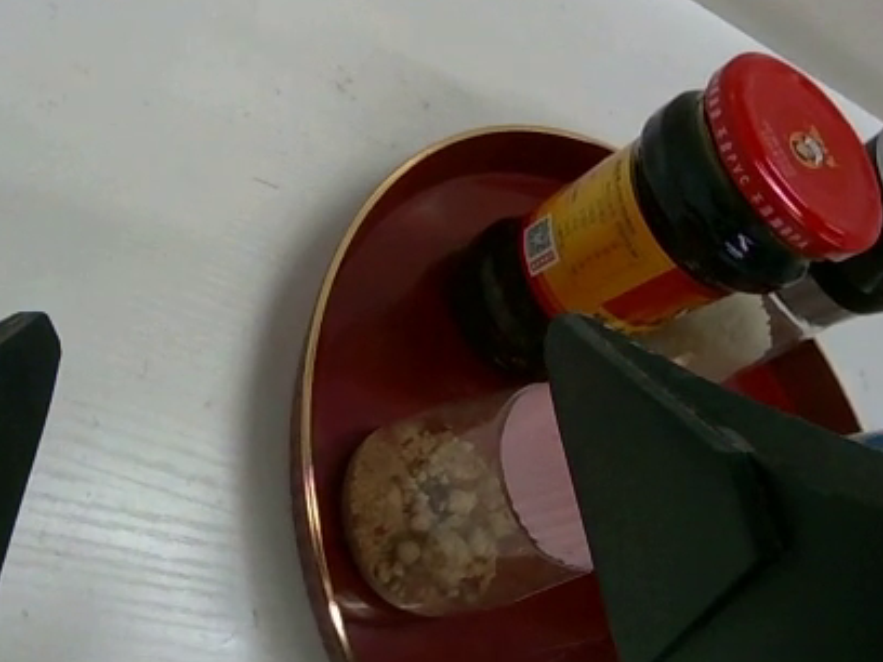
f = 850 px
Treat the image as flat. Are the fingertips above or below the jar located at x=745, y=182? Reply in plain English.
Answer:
In the image, the fingertips are below the jar located at x=745, y=182.
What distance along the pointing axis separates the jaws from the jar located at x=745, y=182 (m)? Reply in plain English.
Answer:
Along the tool axis, the jar located at x=745, y=182 sits beyond the tool tip by 0.072m.
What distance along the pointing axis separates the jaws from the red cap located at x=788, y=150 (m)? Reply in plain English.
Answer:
Along the tool axis, the red cap located at x=788, y=150 sits beyond the tool tip by 0.084m.
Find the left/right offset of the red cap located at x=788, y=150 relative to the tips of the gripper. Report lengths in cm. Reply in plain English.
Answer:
The left-right offset of the red cap located at x=788, y=150 with respect to the end effector is 13.4cm to the right.
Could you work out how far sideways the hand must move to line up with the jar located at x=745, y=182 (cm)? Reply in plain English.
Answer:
Measured left/right from the fingertips, the jar located at x=745, y=182 sits 11.7cm to the right.
